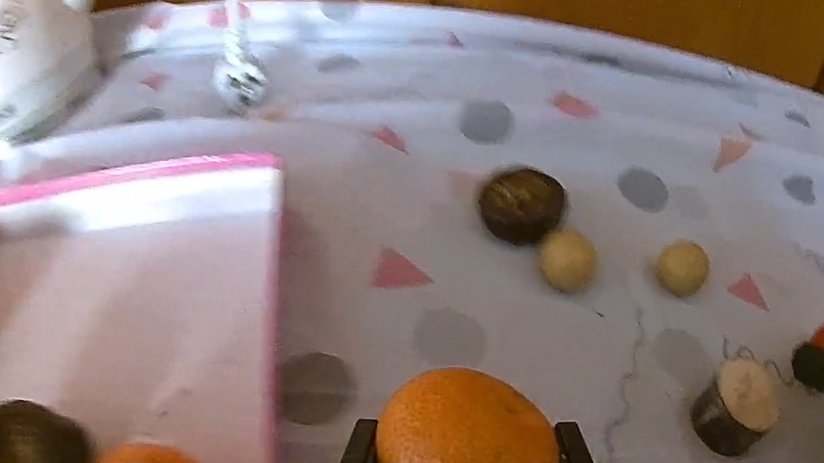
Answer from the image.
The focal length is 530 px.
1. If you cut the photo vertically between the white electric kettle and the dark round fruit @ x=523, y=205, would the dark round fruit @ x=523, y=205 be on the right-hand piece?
yes
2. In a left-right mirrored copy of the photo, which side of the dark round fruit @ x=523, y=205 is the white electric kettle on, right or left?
right
